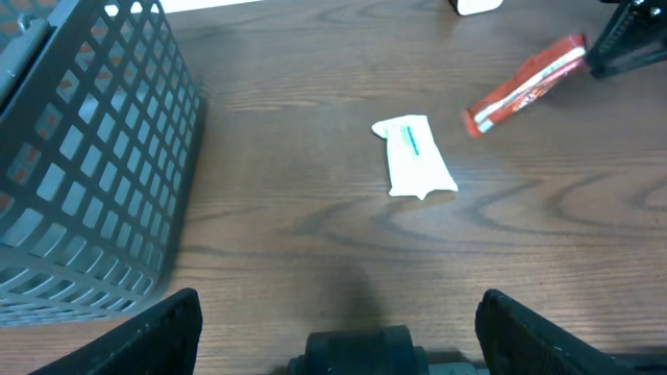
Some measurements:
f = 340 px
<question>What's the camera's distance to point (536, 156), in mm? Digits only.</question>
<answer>454</answer>
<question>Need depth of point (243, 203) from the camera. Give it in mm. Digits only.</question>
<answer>453</answer>
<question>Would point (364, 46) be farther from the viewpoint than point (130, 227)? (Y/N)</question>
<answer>Y</answer>
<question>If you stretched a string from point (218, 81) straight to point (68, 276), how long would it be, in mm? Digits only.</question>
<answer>423</answer>
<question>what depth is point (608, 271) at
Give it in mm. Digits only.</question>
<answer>369</answer>
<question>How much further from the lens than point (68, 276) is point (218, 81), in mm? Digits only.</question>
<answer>340</answer>
